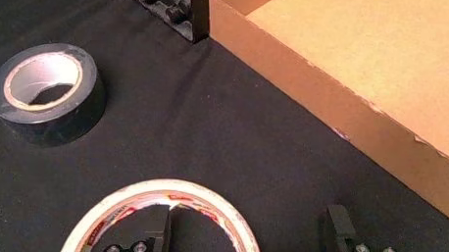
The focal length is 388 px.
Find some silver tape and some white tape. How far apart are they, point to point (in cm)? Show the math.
Silver tape: at (69, 122), depth: about 21.0 cm
White tape: at (176, 192), depth: about 19.7 cm
Offset in the image plane: about 7.0 cm
Depth offset = 21.0 - 19.7 = 1.3 cm
Distance = sqrt(offset in the image plane^2 + depth offset^2) = sqrt(7.0^2 + 1.3^2) = 7.1 cm
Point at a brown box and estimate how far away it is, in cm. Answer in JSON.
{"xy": [350, 129], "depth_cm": 21.7}
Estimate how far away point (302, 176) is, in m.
0.211
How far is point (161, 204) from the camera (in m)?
0.197
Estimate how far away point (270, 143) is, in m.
0.223
